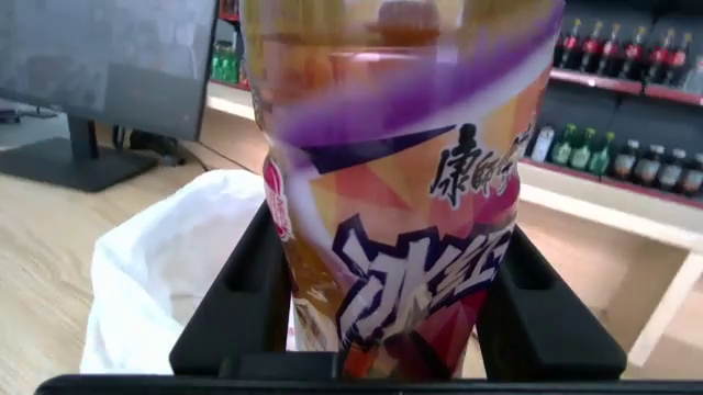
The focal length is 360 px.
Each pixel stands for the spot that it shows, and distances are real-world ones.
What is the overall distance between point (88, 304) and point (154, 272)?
8.8 cm

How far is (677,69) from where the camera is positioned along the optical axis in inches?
60.17

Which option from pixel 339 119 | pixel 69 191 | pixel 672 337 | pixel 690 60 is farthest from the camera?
pixel 690 60

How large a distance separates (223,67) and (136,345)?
2069 mm

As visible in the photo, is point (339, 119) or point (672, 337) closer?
point (339, 119)

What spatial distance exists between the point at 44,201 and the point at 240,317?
2.140ft

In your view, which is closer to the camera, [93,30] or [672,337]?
[672,337]

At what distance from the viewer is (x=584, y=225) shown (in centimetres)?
51.6

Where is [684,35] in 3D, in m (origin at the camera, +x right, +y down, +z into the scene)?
(1.432, -0.687, 1.499)

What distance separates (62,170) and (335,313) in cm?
76.7

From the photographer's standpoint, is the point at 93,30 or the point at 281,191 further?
the point at 93,30

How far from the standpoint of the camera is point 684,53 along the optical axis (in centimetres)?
150.4

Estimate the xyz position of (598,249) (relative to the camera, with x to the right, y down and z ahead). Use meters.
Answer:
(0.367, 0.075, 0.517)

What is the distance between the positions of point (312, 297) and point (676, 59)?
2.099 m

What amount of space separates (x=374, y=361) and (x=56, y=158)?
840mm

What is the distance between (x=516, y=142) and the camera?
6.6cm

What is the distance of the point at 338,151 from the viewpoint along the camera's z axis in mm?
61

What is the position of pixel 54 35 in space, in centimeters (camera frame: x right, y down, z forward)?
(-50.8, -28.3, 62.5)

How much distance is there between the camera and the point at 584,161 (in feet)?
5.467

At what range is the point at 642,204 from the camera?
0.450 metres

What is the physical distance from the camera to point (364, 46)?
0.053 meters

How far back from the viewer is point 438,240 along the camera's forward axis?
0.226 ft

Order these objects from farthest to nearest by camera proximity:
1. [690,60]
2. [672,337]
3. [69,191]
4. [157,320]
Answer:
[690,60], [69,191], [672,337], [157,320]
